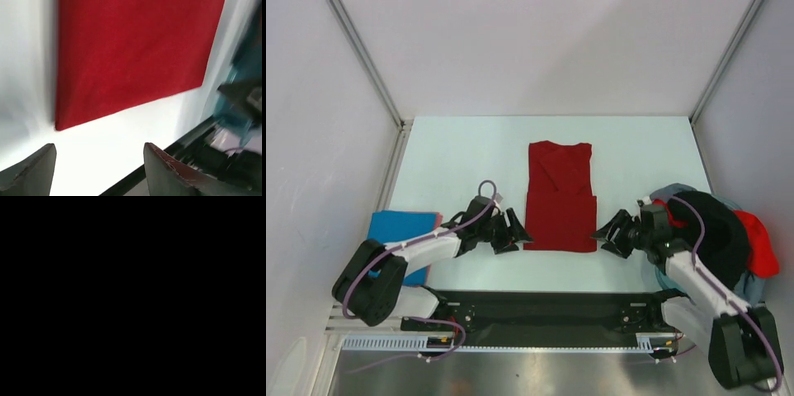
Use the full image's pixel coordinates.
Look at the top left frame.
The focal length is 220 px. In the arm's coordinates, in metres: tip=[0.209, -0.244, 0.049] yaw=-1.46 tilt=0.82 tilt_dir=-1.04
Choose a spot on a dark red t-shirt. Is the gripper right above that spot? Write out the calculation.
Dark red t-shirt: at (132, 48)
Going straight down, the gripper lands at: (69, 127)
Offset right in the picture ≈ 0.068 m
Offset up in the picture ≈ 0.048 m
Picture right, in the arm's axes = (cos(yaw), sin(yaw)) = (cos(-1.46), sin(-1.46)) = (0.111, -0.994)
Picture up, in the arm's axes = (-sin(yaw), cos(yaw)) = (0.994, 0.111)
Move = offset right × picture right + offset up × picture up = 0.068 × (0.111, -0.994) + 0.048 × (0.994, 0.111) = (0.055, -0.062) m
Target = tip + move = (0.209, -0.244) + (0.055, -0.062) = (0.264, -0.306) m
Distance to move = √(0.055² + (-0.062)²) = 0.083 m
Lined up (within 0.02 m)? 0.083 ≥ 0.02, so no
